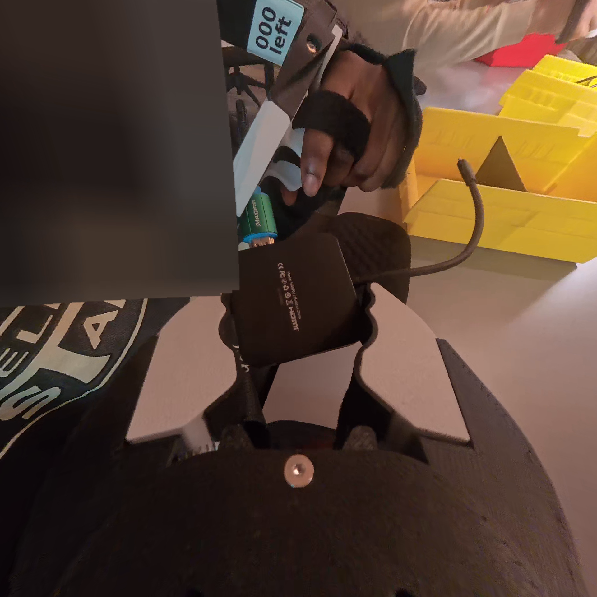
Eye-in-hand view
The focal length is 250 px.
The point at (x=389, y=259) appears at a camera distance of 13.4 inches.
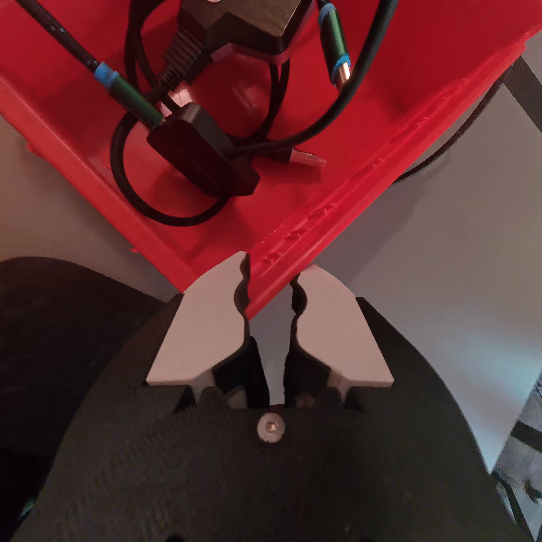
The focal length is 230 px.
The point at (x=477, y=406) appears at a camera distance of 10.9 inches.
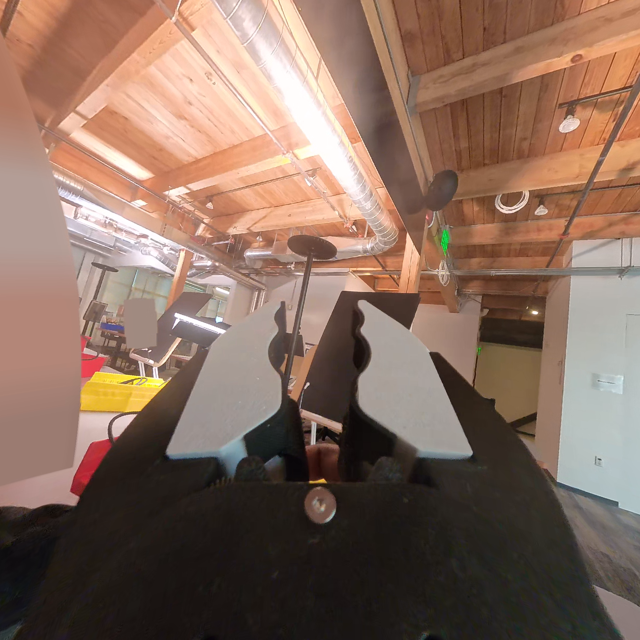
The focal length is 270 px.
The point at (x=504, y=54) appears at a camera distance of 74.0 inches.
